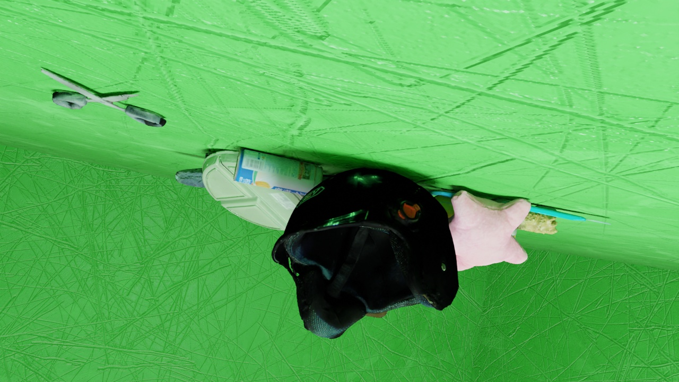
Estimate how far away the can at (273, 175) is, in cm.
77.0
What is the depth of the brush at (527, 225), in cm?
82.8
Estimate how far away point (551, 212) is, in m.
0.771
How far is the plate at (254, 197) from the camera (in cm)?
89.0
